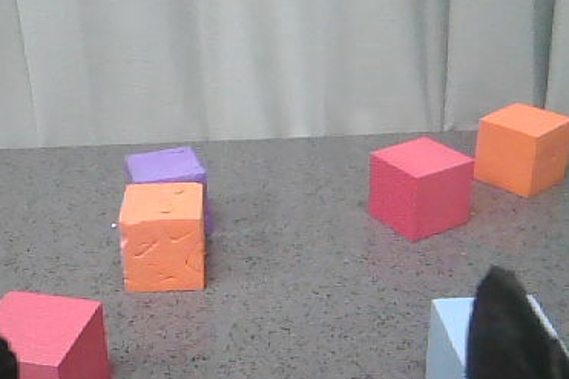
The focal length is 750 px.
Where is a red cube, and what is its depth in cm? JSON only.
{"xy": [419, 177], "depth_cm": 59.6}
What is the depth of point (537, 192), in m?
0.689
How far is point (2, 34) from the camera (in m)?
0.778
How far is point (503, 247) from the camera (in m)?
0.610
